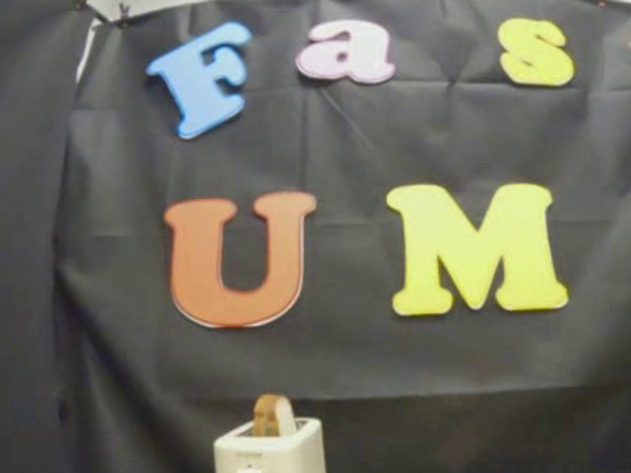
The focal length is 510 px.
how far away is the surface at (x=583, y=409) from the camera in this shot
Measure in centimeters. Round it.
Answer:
Roughly 81 centimeters.
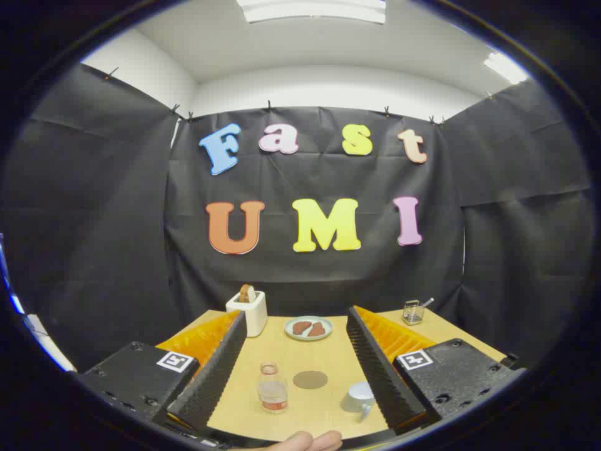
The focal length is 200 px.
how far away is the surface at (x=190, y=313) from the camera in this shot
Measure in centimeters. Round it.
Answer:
Roughly 94 centimeters.
